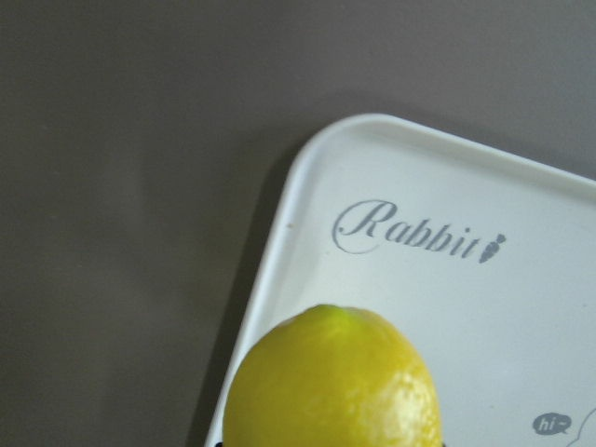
Tell me the distance from the viewpoint to the surface at 385,34. In cm, please. Tell me briefly.
Answer: The range from the camera to the surface at 385,34 is 17.6 centimeters.
Tell me the distance from the viewpoint to the surface at 33,274. In cm, please. Tell me briefly.
Answer: The range from the camera to the surface at 33,274 is 17.8 centimeters.
Tell me the distance from the viewpoint to the surface at 126,429. In cm, please. Tell me briefly.
Answer: The range from the camera to the surface at 126,429 is 20.7 centimeters.
